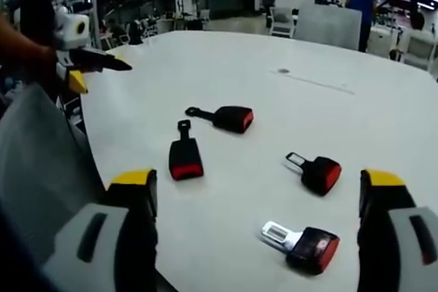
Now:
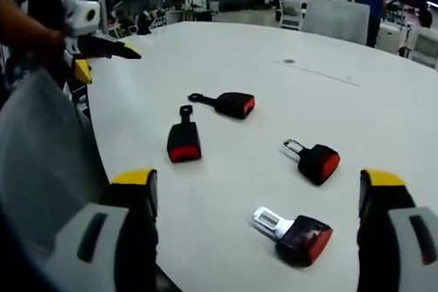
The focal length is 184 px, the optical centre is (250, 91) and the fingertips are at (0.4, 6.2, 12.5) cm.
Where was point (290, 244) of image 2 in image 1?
[300, 255]
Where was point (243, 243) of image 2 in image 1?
[252, 256]
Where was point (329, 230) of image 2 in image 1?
[337, 239]
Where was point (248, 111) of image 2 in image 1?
[247, 125]
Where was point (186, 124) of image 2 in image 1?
[186, 141]
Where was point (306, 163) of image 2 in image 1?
[309, 176]
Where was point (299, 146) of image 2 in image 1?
[301, 159]
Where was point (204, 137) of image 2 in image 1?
[204, 153]
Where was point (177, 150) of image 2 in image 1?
[179, 168]
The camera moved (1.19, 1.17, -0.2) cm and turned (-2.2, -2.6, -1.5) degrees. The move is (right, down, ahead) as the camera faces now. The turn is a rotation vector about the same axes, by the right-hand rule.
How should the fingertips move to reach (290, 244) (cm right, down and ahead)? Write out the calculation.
Match in image 1: (300, 255)
Lens distortion: too large to triangulate
Depth by eye: about 12.4 cm
Right of the camera: about 3.7 cm
Down from the camera: about 14.3 cm
From the fingertips = (right, down, depth) - fingertips = (3.7, 14.3, 12.4) - (0.4, 6.2, 12.5) = (3.3, 8.1, -0.1) cm
If I closed now, would that point be between the fingertips? no
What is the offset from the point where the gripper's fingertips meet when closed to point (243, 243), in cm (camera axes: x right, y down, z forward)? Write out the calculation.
Match in image 1: (252, 256)
Lens distortion: too large to triangulate
Depth by eye: about 14.5 cm
Right of the camera: about -0.7 cm
Down from the camera: about 16.2 cm
From the fingertips = (right, down, depth) - fingertips = (-0.7, 16.2, 14.5) - (0.4, 6.2, 12.5) = (-1.1, 10.0, 2.0) cm
If I closed now, would that point be between the fingertips? no
